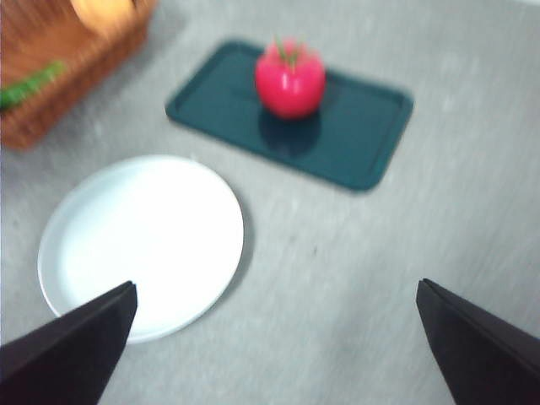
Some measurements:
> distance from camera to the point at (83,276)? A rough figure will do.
0.35m.
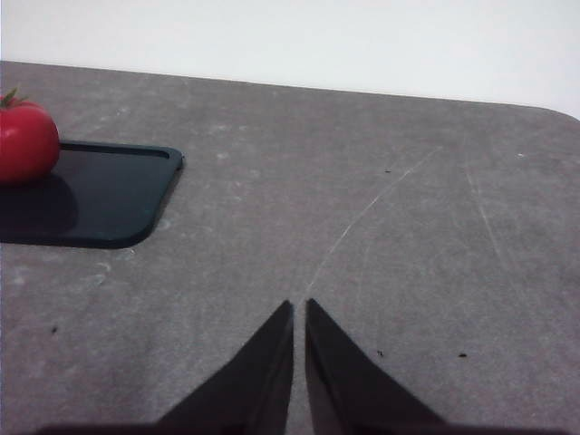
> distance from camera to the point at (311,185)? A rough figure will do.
0.42m.
